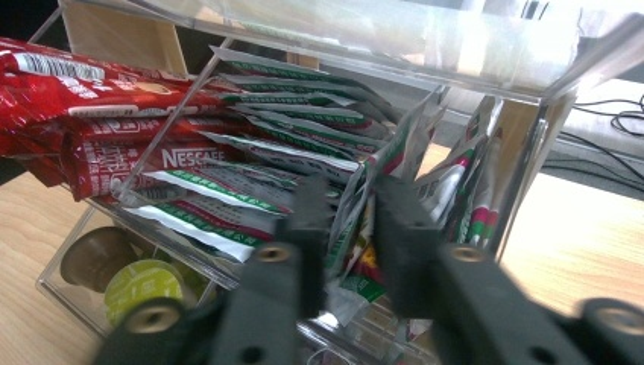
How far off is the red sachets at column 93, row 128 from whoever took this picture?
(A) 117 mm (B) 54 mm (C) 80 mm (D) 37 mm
(A)

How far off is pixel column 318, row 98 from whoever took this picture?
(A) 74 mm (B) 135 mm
(B)

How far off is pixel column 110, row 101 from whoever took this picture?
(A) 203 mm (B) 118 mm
(B)

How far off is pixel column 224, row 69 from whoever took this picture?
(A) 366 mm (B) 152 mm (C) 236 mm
(B)

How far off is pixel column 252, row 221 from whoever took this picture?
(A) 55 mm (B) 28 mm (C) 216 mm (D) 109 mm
(D)

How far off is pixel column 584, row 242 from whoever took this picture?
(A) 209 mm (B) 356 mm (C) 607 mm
(B)

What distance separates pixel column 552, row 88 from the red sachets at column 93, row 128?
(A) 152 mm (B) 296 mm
(A)

